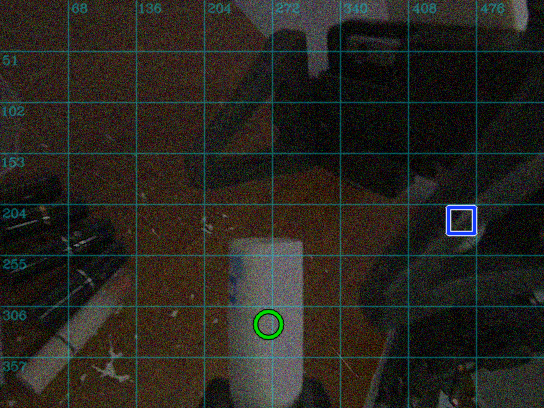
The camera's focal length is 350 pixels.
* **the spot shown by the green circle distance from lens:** 3.2 in
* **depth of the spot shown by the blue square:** 3.2 in
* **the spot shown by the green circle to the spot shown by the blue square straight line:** 2.0 in
